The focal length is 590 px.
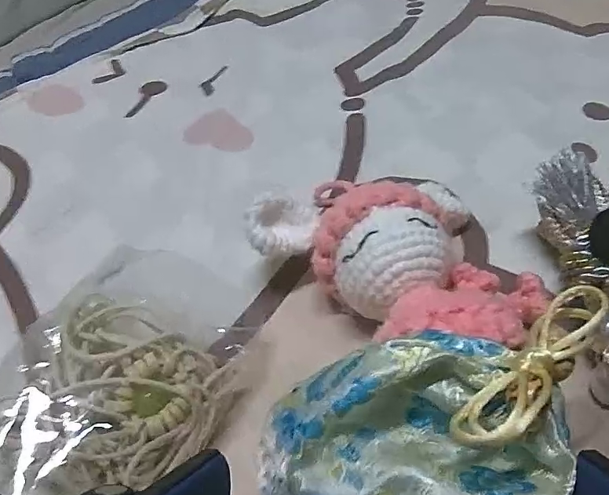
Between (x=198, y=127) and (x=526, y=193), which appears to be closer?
(x=526, y=193)

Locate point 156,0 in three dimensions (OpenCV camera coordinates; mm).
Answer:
(-136, -219, 478)

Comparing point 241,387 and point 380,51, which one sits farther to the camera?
point 380,51

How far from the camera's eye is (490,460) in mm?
137

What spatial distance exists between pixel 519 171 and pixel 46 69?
351 millimetres

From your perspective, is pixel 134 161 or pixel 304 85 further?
pixel 304 85

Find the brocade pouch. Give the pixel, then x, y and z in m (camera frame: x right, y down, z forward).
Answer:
(414,487), at (0.027, 0.062, 0.140)

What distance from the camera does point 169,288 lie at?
0.254 m

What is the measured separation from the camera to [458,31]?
37.2 cm

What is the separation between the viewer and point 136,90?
1.193ft

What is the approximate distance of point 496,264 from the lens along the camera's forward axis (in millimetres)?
242

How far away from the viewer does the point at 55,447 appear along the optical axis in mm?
173

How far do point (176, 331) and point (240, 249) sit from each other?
67 mm

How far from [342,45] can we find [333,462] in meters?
0.297

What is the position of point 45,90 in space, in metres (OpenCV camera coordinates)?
(-0.181, -0.111, 0.369)

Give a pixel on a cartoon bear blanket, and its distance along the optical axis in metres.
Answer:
(480,79), 0.334 metres

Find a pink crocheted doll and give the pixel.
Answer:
[402,260]

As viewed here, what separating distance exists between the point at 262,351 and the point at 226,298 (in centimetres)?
3.2

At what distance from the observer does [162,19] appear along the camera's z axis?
437mm

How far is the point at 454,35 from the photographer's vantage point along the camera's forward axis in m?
0.370
